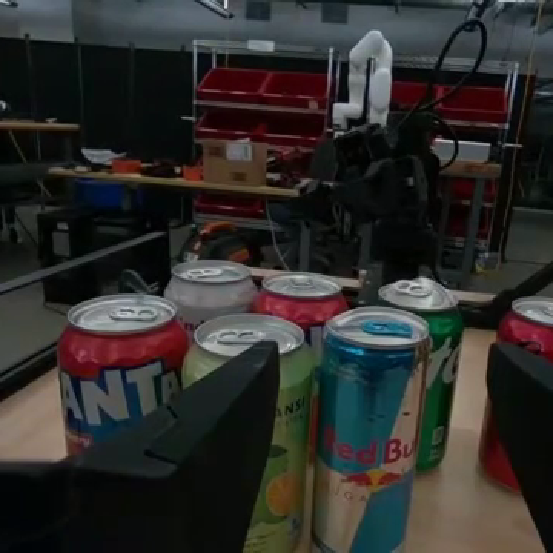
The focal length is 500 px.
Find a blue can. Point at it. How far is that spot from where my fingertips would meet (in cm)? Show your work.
Where the fingertips would meet: pixel (389, 367), depth ≈ 11.0 cm
Blue can: pixel (375, 343), depth ≈ 22.6 cm
Forward = object depth − fingertip depth = 22.6 − 11.0 = 11.6 cm
Right of the fingertips ≈ 0.5 cm
Down from the fingertips ≈ 0.9 cm
Straight-line distance = √(forward² + right² + down²) = √(11.6² + 0.5² + 0.9²) = 11.6 cm
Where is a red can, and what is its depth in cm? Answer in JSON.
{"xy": [122, 346], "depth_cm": 24.4}
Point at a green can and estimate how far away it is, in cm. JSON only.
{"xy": [420, 297], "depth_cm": 32.1}
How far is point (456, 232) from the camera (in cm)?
347.1
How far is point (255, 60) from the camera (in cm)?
442.3
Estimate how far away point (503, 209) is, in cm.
377.7
